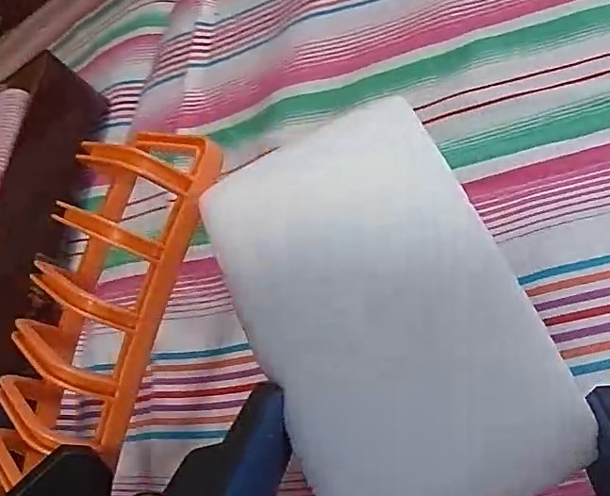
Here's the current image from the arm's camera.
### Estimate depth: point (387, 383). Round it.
About 11 centimeters.

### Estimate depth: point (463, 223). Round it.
About 12 centimeters.

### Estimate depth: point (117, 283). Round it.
About 25 centimeters.

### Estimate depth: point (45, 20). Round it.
About 48 centimeters.

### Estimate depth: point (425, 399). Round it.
About 11 centimeters.

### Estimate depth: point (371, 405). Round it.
About 11 centimeters.

